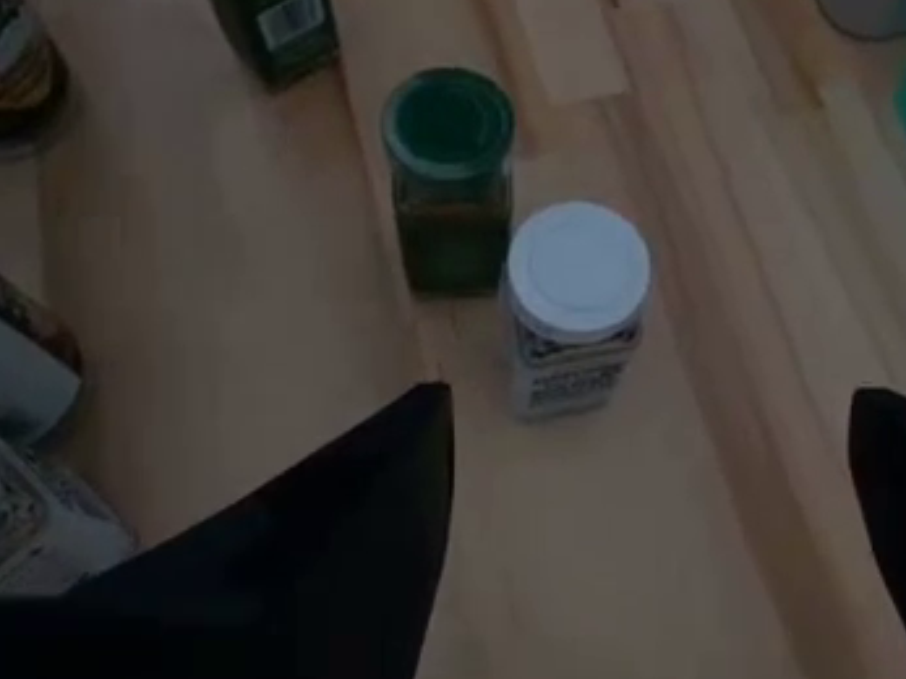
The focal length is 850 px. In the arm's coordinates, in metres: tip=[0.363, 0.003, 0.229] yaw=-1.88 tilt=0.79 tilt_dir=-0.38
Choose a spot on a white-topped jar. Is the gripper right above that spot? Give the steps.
White-topped jar: at (575, 267)
Going straight down, the gripper lands at: (562, 582)
Offset right in the image ≈ -0.004 m
Offset up in the image ≈ 0.084 m
Image right, in the arm's axes = (cos(yaw), sin(yaw)) = (cos(-1.88), sin(-1.88)) = (-0.304, -0.953)
Image up, in the arm's axes = (-sin(yaw), cos(yaw)) = (0.953, -0.304)
Move = offset right × image right + offset up × image up = -0.004 × (-0.304, -0.953) + 0.084 × (0.953, -0.304) = (0.081, -0.022) m
Target = tip + move = (0.363, 0.003) + (0.081, -0.022) = (0.444, -0.019) m
Distance to move = √(0.081² + (-0.022)²) = 0.084 m
Lined up (within 0.02 m)? 0.084 ≥ 0.02, so no
